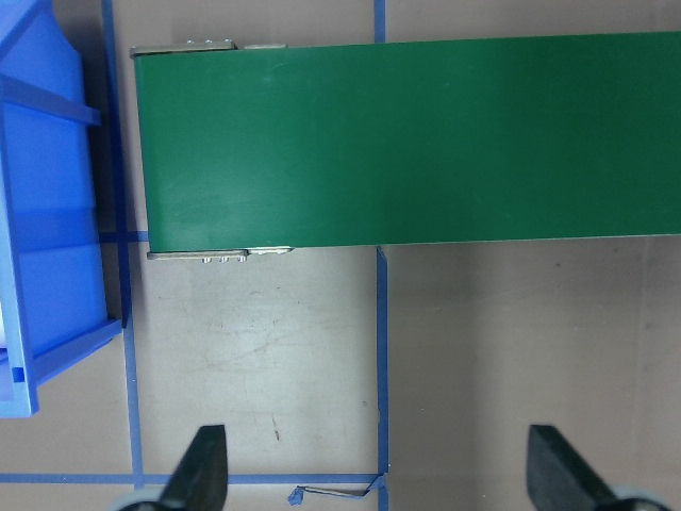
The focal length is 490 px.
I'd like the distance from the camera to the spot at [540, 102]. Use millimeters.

369 millimetres

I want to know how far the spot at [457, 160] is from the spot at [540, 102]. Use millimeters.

74 millimetres

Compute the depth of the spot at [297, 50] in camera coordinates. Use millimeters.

367 millimetres

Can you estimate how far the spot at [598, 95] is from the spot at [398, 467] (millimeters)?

367 millimetres

